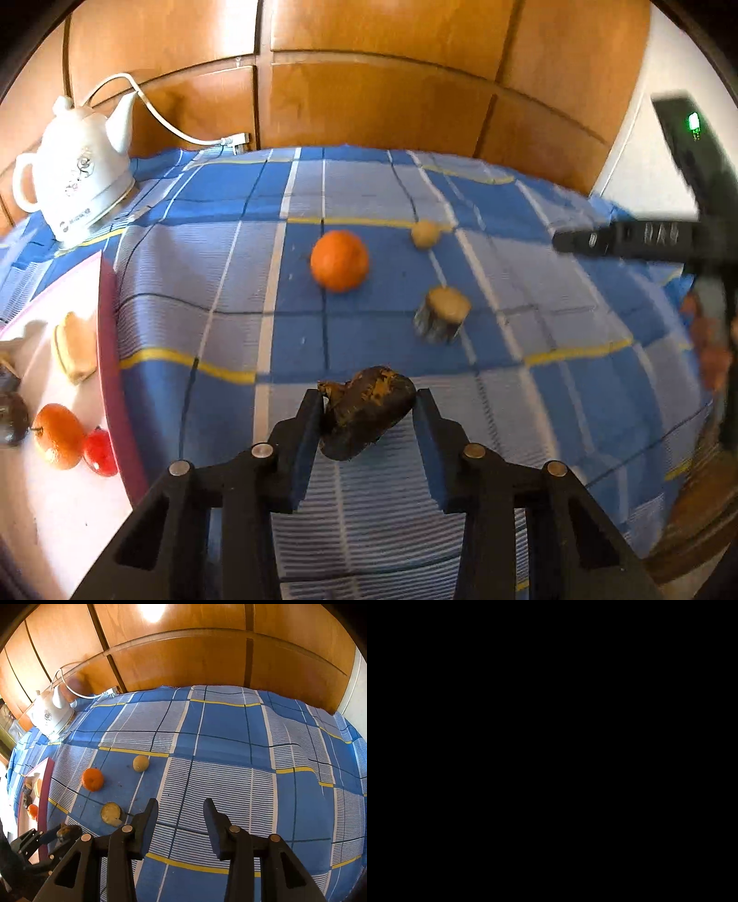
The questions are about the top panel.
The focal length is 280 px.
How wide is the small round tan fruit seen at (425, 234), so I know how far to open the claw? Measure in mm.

27 mm

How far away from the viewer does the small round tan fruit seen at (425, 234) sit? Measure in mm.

238 mm

